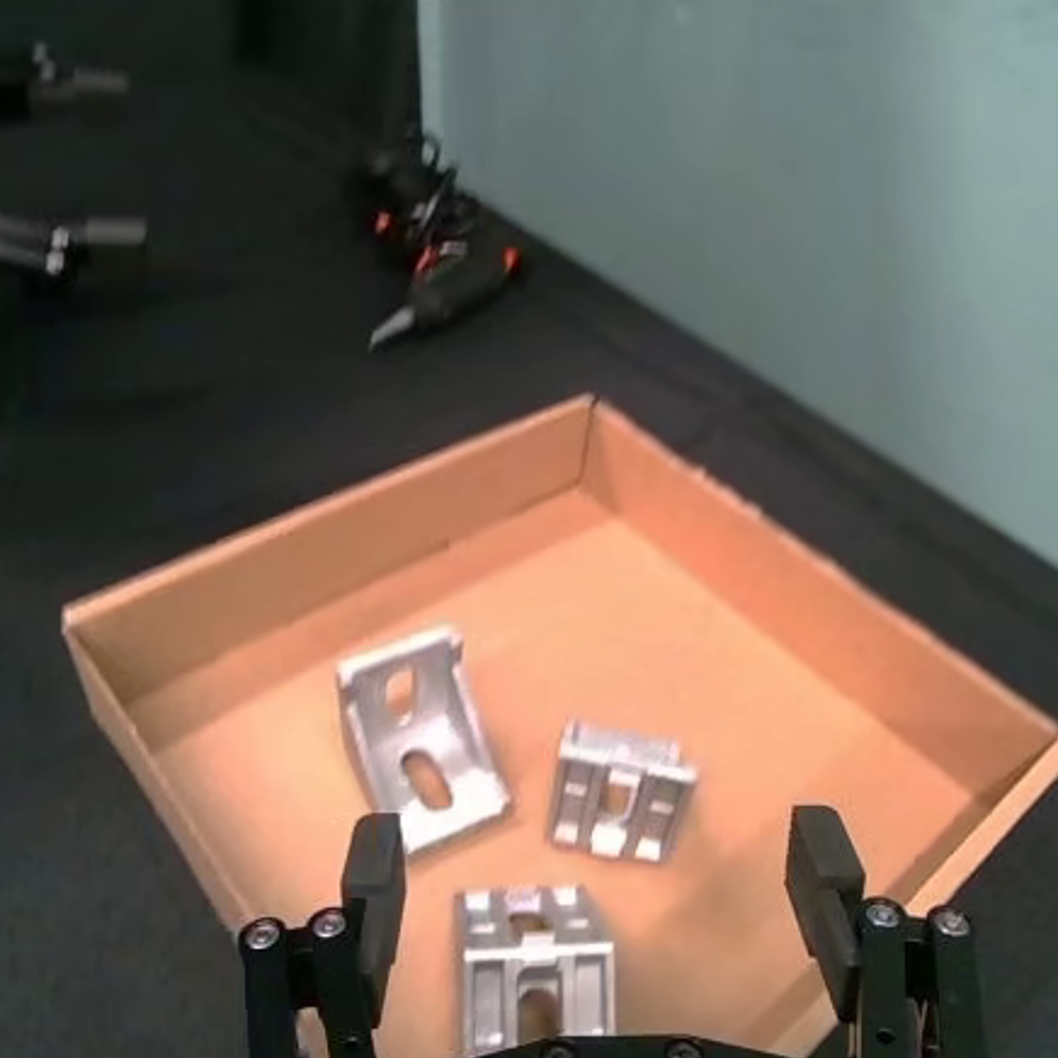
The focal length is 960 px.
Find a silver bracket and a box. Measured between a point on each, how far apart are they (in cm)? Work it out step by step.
Silver bracket: at (416, 741), depth ~ 27.5 cm
Box: at (619, 595), depth ~ 34.7 cm
Gap in the image plane ~ 7.5 cm
Depth gap = 34.7 - 27.5 = 7.2 cm
Straight-line distance = sqrt(gap in the image plane**2 + depth gap**2) = sqrt(7.5**2 + 7.2**2) = 10.4 cm
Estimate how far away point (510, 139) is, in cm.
101.1
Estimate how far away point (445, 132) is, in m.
1.10
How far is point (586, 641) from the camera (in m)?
0.33
